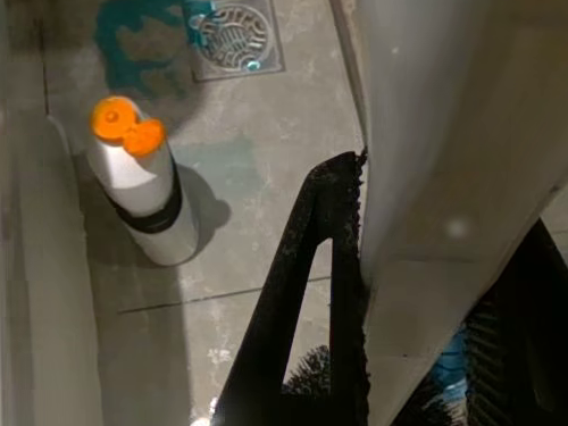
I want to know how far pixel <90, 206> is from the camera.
30.1 in

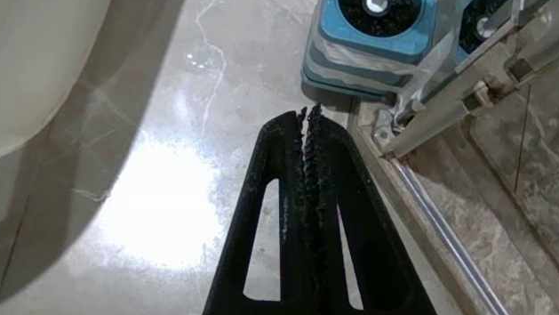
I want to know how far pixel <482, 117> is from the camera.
26.9 in

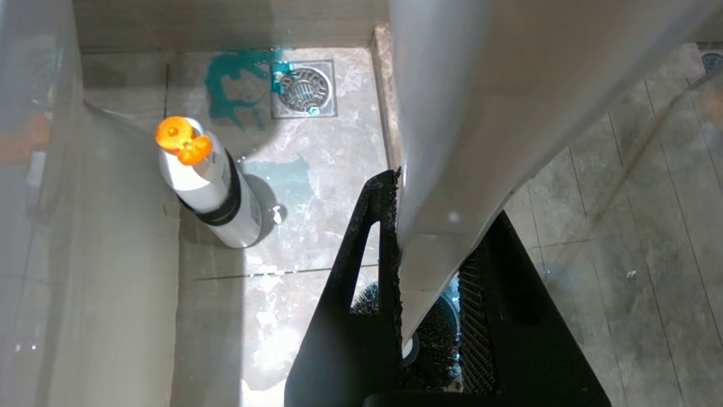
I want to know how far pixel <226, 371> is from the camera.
22.2 in

